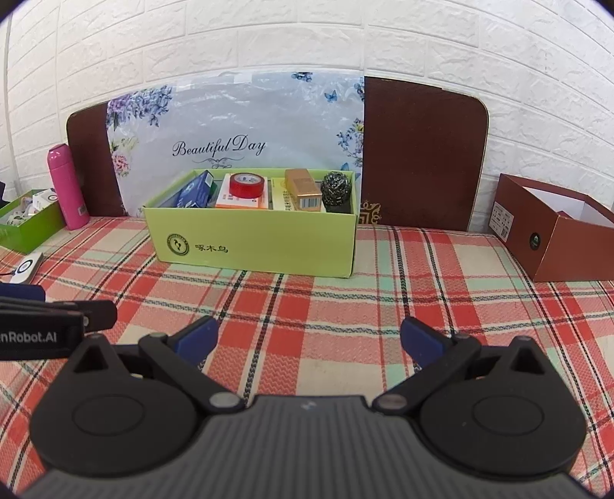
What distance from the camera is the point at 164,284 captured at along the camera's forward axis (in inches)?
13.31

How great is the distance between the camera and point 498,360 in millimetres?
65

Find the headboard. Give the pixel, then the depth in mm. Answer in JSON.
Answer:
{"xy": [422, 154], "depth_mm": 411}

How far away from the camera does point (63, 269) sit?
351 mm

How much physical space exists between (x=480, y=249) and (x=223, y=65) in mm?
513

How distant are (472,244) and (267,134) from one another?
37.3cm

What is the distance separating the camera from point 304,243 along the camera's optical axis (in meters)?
0.329

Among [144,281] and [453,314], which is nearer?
[453,314]

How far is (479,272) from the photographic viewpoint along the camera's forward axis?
1.144 ft

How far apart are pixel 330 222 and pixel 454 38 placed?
1.231 feet

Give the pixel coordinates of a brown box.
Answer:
(557, 234)

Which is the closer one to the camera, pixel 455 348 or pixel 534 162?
pixel 455 348

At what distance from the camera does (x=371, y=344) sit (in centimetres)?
27.0

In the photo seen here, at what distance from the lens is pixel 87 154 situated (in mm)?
464

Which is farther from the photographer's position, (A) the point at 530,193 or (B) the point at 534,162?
(B) the point at 534,162

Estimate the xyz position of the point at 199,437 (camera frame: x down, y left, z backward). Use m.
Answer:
(0.036, 0.021, -0.043)

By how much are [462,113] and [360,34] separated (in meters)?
0.202

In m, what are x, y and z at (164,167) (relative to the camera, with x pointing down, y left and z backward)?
(-0.149, 0.264, -0.464)

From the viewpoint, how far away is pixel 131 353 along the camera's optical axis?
0.074 metres

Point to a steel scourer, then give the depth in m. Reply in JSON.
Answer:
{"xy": [337, 188], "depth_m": 0.378}
